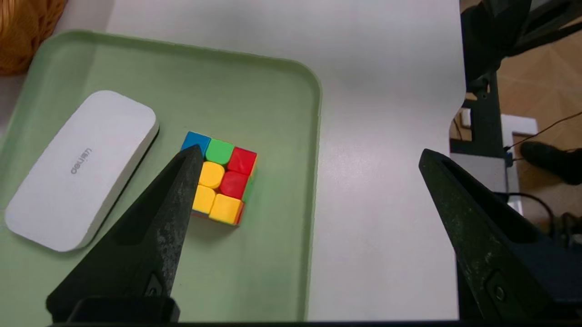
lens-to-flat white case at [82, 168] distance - 9 in
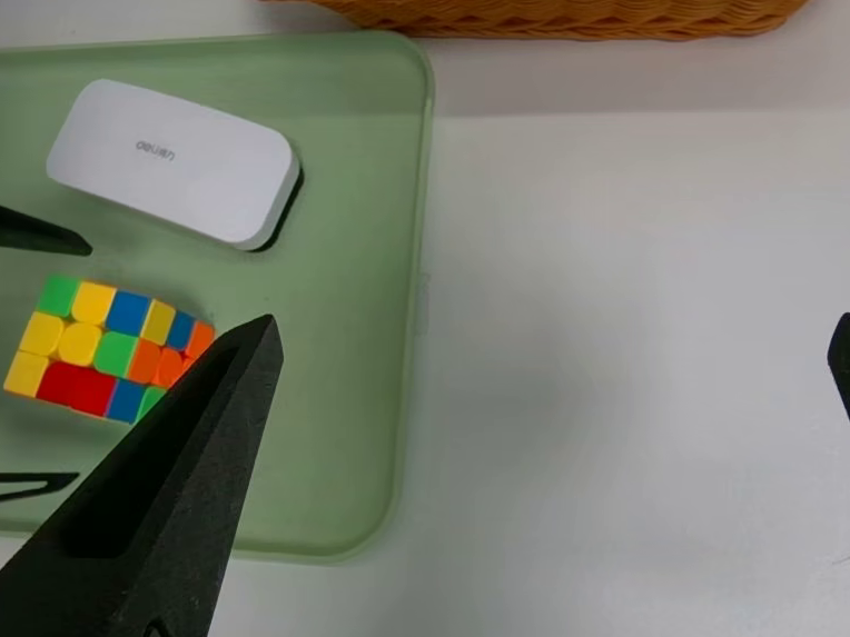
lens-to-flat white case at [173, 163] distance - 14 in
